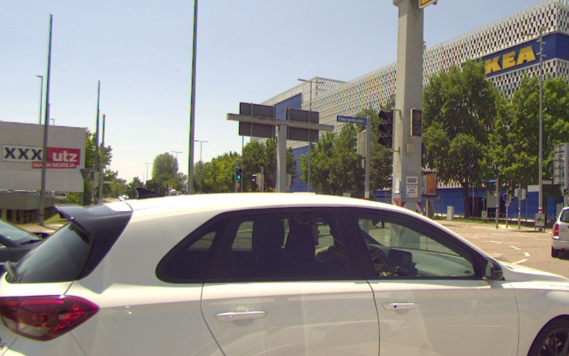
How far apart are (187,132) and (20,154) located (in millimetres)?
16769

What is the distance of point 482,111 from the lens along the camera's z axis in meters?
58.4

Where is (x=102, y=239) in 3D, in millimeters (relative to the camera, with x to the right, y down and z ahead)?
(-810, 265, 2323)

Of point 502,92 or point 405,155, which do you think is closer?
point 405,155

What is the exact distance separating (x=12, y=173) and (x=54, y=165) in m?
2.40

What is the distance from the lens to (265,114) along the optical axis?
1078 inches

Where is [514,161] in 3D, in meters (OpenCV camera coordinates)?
(22.78, -1.64, 47.11)

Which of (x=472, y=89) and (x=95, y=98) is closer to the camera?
(x=95, y=98)

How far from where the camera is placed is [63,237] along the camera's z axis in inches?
88.6

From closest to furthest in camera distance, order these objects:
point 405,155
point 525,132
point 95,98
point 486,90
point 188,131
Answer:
point 405,155
point 188,131
point 95,98
point 525,132
point 486,90

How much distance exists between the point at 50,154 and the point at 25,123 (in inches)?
93.3

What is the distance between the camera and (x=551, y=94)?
4893 cm

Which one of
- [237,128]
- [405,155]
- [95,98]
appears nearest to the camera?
[405,155]

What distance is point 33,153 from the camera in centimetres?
3429

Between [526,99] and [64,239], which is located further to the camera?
[526,99]

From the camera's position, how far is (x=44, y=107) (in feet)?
96.8

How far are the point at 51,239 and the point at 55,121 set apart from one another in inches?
1402

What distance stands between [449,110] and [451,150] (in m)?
5.94

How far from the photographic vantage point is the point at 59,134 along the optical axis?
34.8 m

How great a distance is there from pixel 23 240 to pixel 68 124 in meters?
35.5

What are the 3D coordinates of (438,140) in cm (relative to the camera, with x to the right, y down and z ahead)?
(1847, -429, 5771)

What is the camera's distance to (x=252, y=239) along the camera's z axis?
11.3 feet

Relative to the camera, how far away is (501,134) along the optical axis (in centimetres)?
5144
